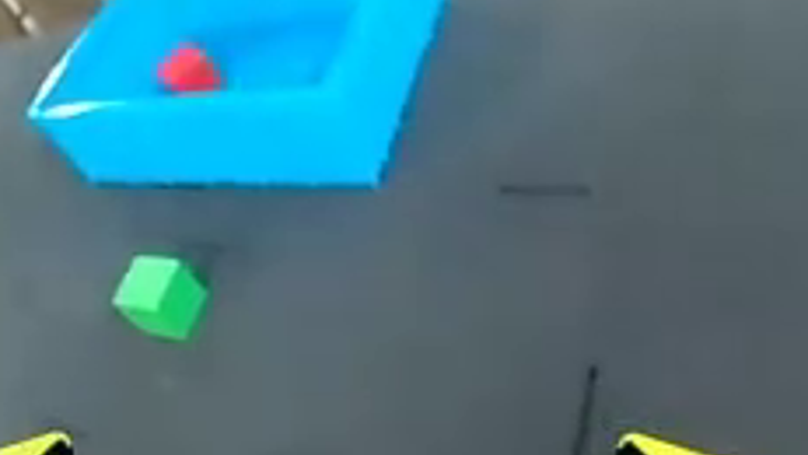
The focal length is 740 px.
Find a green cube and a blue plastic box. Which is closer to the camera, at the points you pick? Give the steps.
Green cube: at (166, 302), depth ≈ 35.1 cm
Blue plastic box: at (320, 8), depth ≈ 49.8 cm
Comparison: 35.1 < 49.8
Closer to the camera: green cube
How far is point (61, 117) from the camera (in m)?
0.41
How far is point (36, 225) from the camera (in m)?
0.48
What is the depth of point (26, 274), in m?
0.45
